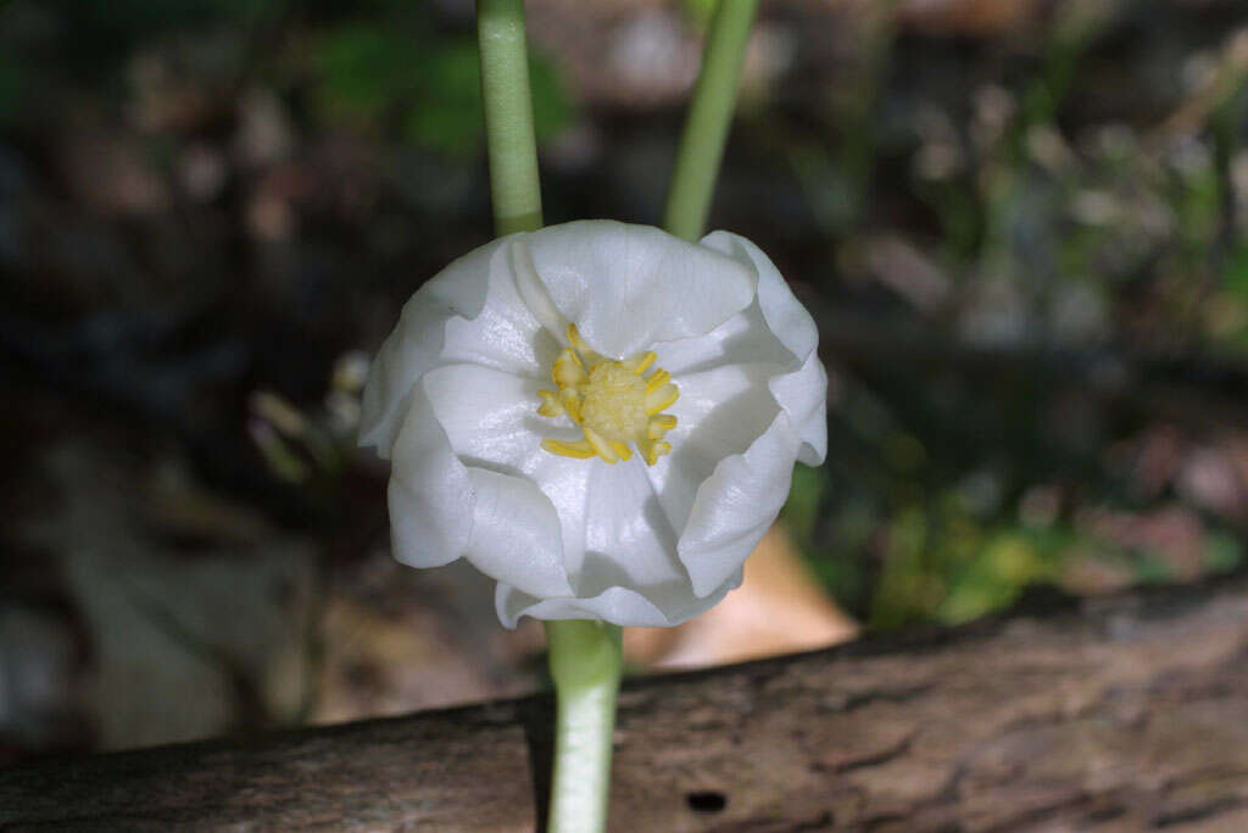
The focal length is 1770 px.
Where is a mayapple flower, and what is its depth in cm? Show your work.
Location: (596, 418)
Edge pixels: (383, 456), (822, 373)
Span in the image = √((822 - 383)² + (456 - 373)²) = 447 px
True span ≈ 4.6 cm
Depth = focal length × true span / span in the image = 1770 × 4.6 / 447 = 18.2 cm
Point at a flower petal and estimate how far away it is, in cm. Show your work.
Location: (607, 606)
Edge pixels: (495, 606), (739, 583)
Span in the image = √((739 - 495)² + (606 - 583)²) = 245 px
True span ≈ 2.4 cm
Depth = focal length × true span / span in the image = 1770 × 2.4 / 245 = 17.3 cm
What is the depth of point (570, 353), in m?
0.188
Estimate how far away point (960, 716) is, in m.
0.213
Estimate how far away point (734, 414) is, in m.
0.191
